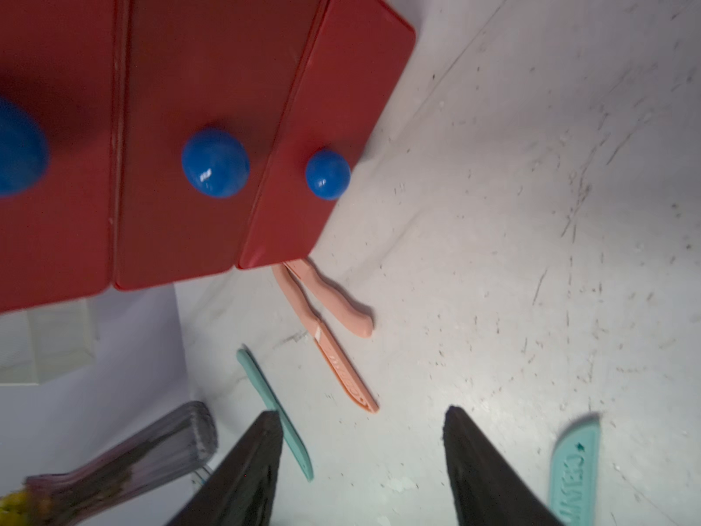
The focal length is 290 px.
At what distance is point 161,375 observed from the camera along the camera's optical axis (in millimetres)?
589

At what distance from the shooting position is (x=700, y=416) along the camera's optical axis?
123 mm

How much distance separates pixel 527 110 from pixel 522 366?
0.433 ft

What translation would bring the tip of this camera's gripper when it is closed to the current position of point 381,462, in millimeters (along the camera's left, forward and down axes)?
(-24, 159, 110)

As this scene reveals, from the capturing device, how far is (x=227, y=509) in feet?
0.207

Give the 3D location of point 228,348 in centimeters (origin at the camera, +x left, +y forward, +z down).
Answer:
(17.9, 43.9, 11.7)

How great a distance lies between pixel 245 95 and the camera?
150 millimetres

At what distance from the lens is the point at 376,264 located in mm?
233

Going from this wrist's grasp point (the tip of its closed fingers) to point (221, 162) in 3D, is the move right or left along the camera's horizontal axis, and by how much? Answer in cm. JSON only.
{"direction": "left", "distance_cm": 6.7}

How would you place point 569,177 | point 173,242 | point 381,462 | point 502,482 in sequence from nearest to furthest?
point 502,482 → point 569,177 → point 173,242 → point 381,462

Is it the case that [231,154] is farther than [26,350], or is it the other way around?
[26,350]

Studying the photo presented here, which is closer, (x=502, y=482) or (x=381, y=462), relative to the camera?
(x=502, y=482)

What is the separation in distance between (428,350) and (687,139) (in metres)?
0.164

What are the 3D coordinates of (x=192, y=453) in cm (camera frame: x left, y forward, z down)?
(26.3, 50.3, 29.5)

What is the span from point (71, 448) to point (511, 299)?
0.696 meters

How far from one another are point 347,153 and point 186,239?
12.2 centimetres

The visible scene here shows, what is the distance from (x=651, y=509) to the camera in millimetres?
138

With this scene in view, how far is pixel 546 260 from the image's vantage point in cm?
15.4

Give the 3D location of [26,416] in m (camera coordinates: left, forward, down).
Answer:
(0.495, 0.468, 0.218)

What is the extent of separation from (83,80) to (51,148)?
30 mm

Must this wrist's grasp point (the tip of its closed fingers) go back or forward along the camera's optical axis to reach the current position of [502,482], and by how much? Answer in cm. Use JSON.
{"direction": "back", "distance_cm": 3.2}

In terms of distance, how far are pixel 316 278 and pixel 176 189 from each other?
0.456ft

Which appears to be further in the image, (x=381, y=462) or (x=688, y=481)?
(x=381, y=462)

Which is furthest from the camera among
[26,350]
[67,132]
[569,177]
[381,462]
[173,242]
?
[26,350]

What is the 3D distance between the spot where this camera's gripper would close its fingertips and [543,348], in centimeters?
12.2

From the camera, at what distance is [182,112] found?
5.52 inches

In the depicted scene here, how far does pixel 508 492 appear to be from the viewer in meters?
0.061
